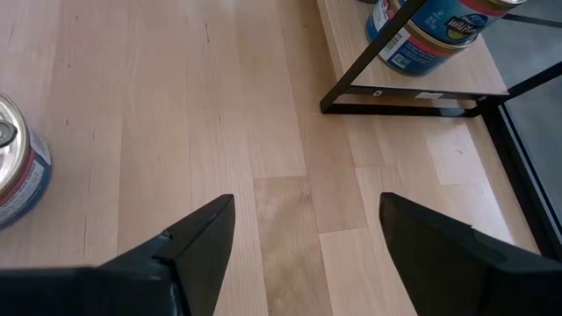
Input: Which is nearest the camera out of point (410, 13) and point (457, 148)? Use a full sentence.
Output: Between point (410, 13) and point (457, 148), the one that comes first in depth is point (410, 13).
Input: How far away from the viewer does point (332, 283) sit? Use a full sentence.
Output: Point (332, 283) is at a depth of 0.214 metres.
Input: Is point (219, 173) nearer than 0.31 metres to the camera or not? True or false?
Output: true
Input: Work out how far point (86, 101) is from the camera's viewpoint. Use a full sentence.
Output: From the lens, point (86, 101) is about 0.208 metres away.
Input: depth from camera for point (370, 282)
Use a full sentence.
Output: From the viewpoint of this photo, point (370, 282) is 0.223 metres away.
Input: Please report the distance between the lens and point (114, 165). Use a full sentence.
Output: Point (114, 165) is at a depth of 0.198 metres.
